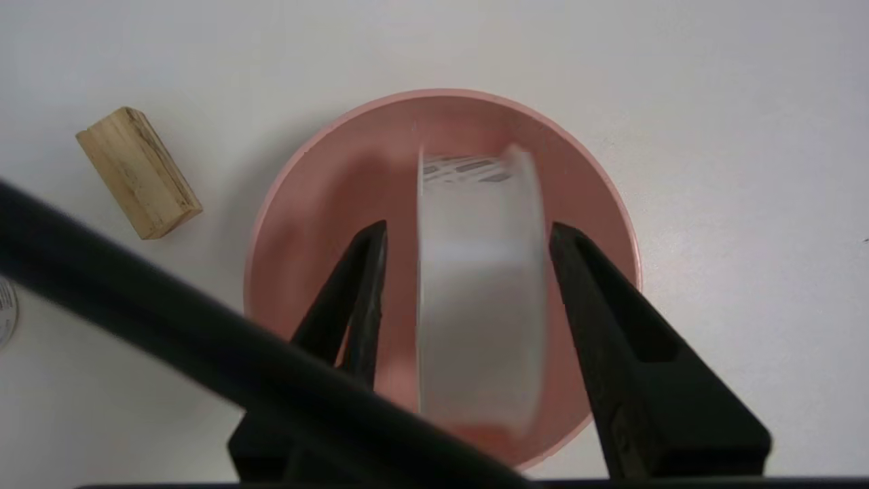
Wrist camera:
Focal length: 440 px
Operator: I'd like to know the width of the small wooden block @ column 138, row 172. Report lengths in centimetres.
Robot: 3 cm
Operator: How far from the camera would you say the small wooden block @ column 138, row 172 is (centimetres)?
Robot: 22 cm
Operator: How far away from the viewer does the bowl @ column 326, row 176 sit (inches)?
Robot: 7 in
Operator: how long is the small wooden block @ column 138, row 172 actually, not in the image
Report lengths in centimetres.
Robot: 6 cm
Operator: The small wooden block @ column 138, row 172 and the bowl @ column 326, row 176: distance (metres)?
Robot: 0.11 m
